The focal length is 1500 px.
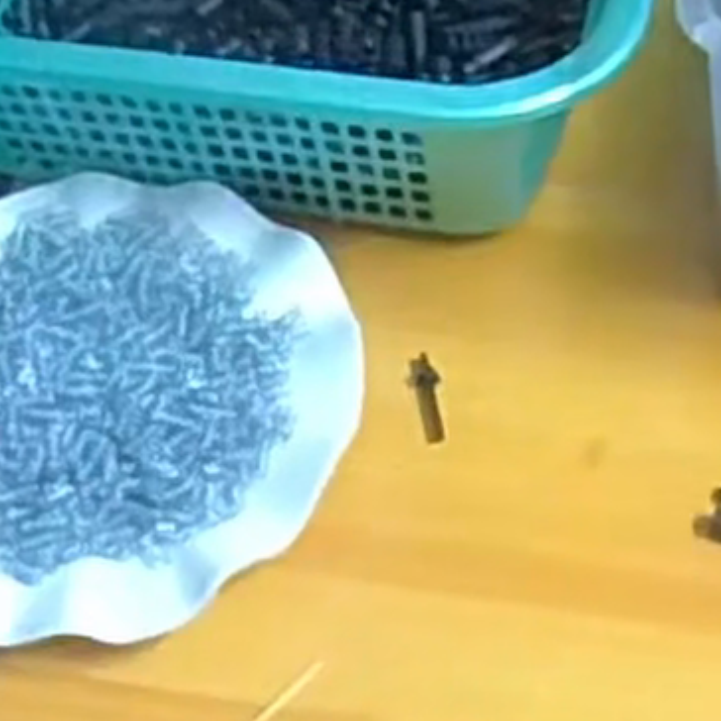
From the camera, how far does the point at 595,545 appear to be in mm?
486

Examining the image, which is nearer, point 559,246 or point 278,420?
point 278,420

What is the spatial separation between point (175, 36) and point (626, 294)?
20.2 cm

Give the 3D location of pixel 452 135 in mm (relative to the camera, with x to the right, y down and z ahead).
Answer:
(31, -76, 505)

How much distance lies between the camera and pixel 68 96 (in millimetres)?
535

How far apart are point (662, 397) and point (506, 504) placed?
0.219 ft

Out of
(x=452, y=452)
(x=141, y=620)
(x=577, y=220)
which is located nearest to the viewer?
(x=141, y=620)

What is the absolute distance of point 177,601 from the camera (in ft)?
1.509

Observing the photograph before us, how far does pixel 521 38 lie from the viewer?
1.780ft

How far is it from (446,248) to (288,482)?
12.3cm

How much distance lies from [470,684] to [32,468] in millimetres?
154

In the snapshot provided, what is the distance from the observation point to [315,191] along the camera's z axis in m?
0.548

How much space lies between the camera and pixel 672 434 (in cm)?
50.4

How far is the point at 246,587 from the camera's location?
47.7 centimetres

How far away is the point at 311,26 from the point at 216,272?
99 millimetres

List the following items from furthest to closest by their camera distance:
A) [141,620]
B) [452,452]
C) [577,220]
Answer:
[577,220], [452,452], [141,620]

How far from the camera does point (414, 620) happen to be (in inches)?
18.70

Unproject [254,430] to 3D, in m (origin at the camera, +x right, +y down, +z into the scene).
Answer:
(-0.035, 0.023, 0.495)

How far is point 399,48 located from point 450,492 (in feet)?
0.535

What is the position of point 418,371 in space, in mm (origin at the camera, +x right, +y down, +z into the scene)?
(20, 4, 525)

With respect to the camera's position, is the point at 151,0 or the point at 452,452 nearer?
the point at 452,452

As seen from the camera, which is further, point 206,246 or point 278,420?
point 206,246

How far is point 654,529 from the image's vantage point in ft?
1.594
